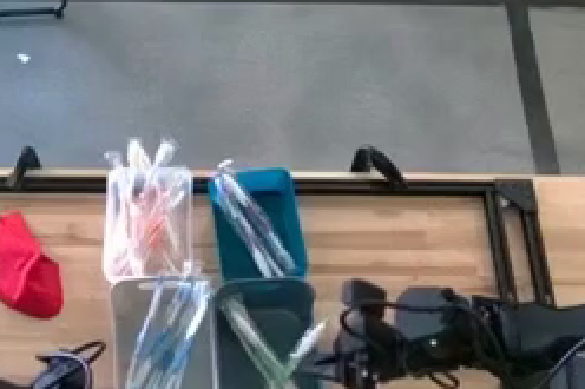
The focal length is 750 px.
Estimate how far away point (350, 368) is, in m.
0.881
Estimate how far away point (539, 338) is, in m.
0.779
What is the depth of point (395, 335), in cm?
85.2
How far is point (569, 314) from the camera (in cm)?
77.4
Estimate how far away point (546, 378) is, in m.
0.941
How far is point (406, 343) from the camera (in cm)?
84.6
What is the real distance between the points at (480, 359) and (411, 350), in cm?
8.1
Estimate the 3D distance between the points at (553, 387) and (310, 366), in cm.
30.0
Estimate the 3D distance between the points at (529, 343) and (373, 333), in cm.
15.9
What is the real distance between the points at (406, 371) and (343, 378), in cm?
7.2
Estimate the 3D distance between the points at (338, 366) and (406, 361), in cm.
8.1
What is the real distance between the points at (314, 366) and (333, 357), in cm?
2.6
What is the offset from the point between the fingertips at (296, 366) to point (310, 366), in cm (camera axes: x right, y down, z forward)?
1.5, -0.2, -1.9
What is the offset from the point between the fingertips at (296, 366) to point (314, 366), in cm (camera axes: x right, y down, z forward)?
2.0, -0.2, -2.3
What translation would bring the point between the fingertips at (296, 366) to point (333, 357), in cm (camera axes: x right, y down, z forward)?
4.3, -1.3, -2.0
